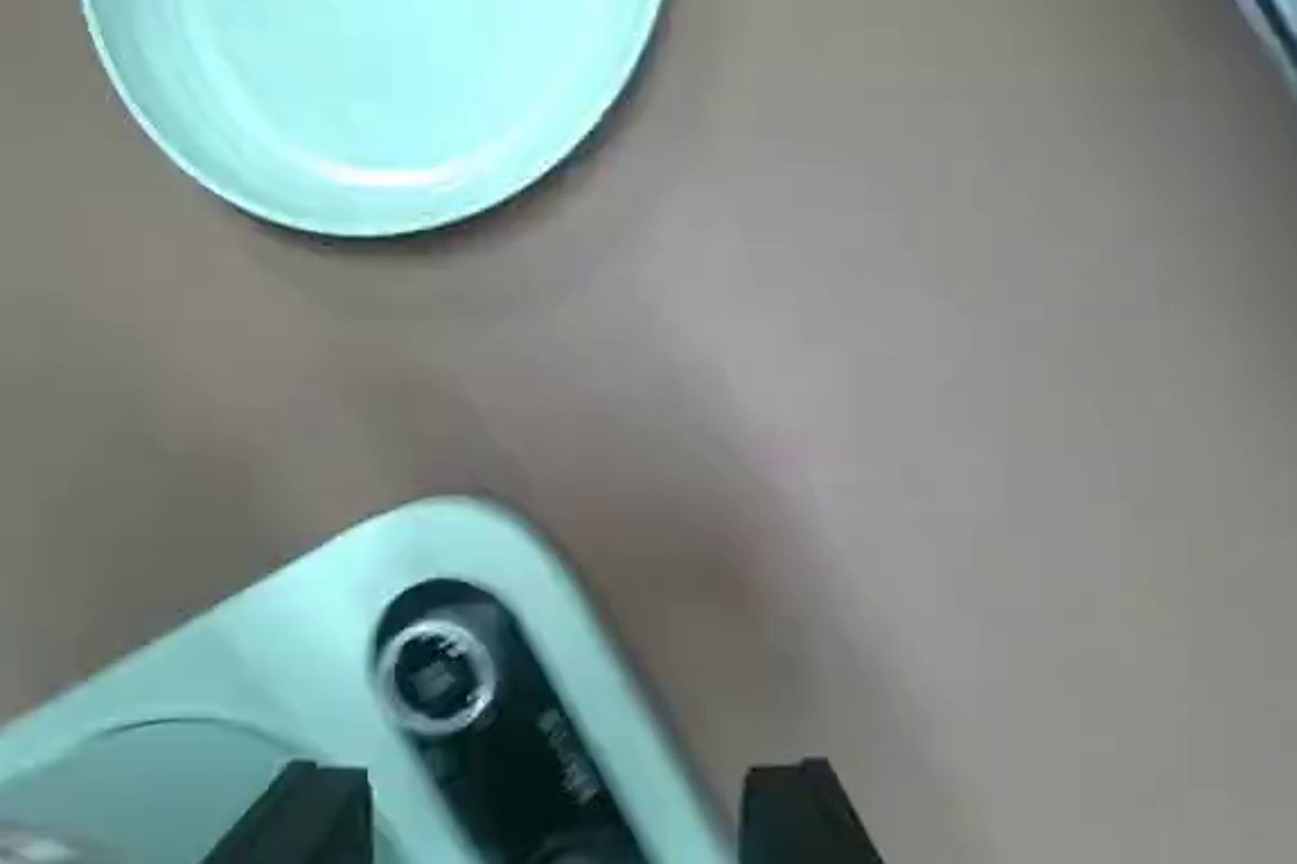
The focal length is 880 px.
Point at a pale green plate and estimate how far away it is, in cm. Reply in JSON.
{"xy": [377, 71], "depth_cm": 30.4}
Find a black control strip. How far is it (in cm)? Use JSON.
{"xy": [506, 806], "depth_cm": 26.6}
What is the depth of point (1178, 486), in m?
0.294
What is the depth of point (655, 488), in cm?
31.1
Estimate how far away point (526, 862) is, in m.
0.267
